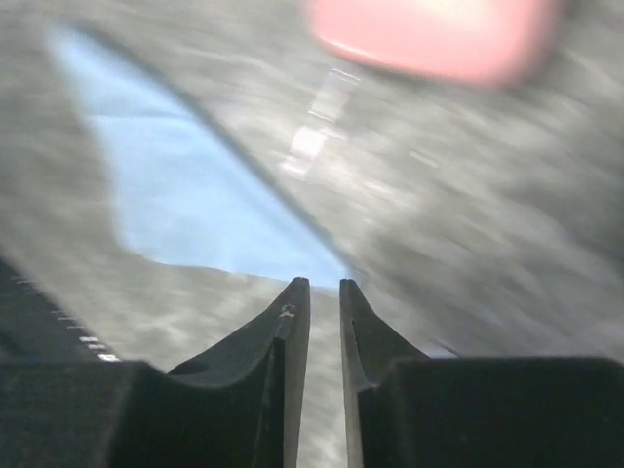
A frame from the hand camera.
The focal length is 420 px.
The distance from the camera to the surface at (313, 320) is 7.8 in.
From the viewpoint of this photo, the surface at (564, 378) is 1.2 in away.
The surface at (99, 51) sits 8.2 in from the camera.
The distance from the camera to the surface at (609, 392) is 1.2 in.
Of the surface at (404, 346) and the surface at (462, 298), the one with the larger depth is the surface at (462, 298).
